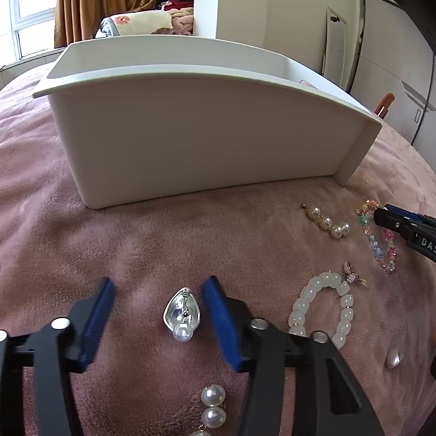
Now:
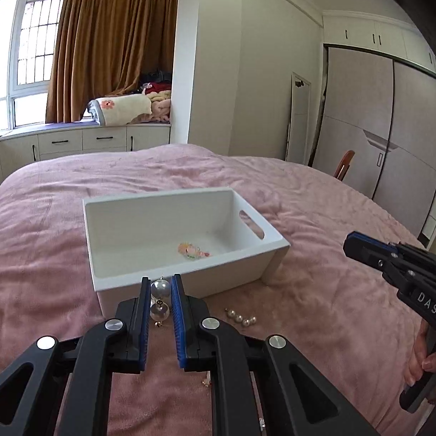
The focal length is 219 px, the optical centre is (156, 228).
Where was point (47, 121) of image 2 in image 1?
[56, 46]
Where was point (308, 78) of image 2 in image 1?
[344, 17]
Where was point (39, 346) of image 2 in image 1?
on the gripper
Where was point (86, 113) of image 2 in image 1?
[99, 33]
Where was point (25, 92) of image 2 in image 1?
[30, 22]
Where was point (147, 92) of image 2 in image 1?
[166, 9]
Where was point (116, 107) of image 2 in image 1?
[132, 22]
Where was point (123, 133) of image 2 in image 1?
hidden
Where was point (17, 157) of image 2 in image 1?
hidden
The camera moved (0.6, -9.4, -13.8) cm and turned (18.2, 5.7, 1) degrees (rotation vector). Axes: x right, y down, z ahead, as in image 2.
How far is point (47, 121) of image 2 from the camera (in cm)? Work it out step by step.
Match in image 1: (56, 46)
Lens distortion: too large to triangulate
Depth: about 172.3 cm
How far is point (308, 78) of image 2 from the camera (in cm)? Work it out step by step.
Match in image 1: (344, 17)
Lens distortion: too large to triangulate
Depth: about 152.8 cm
